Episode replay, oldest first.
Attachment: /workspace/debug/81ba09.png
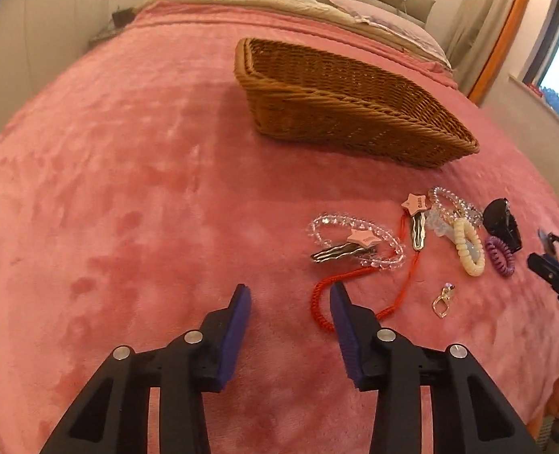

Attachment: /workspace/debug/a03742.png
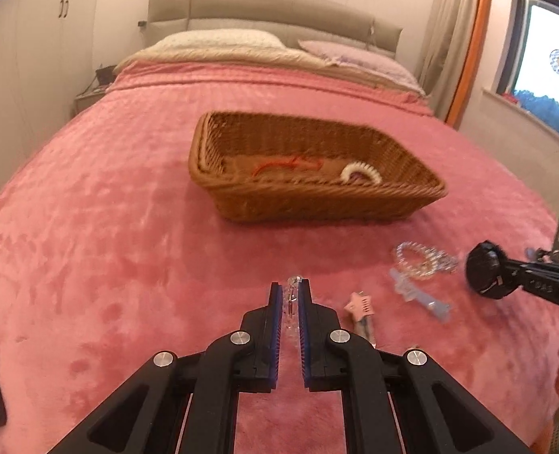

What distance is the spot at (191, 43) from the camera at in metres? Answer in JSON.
{"estimate_m": 0.858}
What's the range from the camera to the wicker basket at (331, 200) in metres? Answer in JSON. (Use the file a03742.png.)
{"estimate_m": 0.218}
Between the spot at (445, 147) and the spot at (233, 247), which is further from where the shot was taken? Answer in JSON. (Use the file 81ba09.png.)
{"estimate": "spot at (445, 147)"}
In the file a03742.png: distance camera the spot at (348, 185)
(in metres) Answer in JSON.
{"estimate_m": 0.204}
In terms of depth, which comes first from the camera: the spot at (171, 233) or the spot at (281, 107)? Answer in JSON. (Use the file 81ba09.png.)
{"estimate": "spot at (171, 233)"}
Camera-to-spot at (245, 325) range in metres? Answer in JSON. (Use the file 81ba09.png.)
{"estimate_m": 0.103}
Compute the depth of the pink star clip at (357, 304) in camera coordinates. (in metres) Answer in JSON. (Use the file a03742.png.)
{"estimate_m": 0.184}
